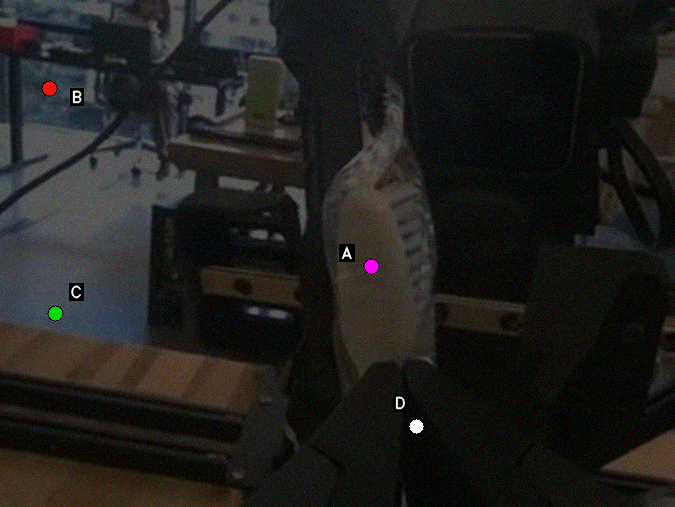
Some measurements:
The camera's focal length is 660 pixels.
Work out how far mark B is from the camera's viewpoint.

436 centimeters.

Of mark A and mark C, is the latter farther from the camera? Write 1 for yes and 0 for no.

1

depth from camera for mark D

9 centimeters.

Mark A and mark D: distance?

4 centimeters.

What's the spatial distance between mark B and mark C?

239 centimeters.

